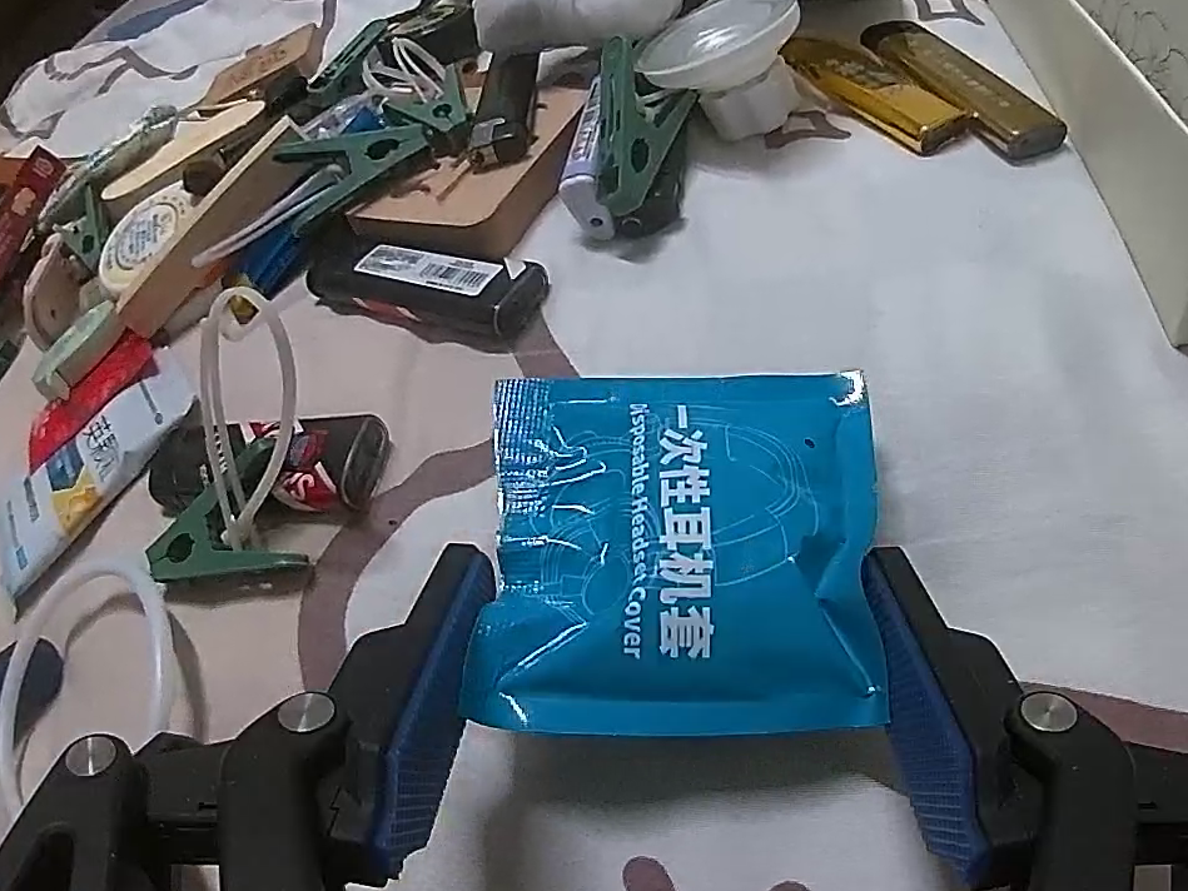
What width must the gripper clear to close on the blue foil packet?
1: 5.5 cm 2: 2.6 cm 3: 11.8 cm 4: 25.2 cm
1

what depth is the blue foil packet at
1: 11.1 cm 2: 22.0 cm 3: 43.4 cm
1

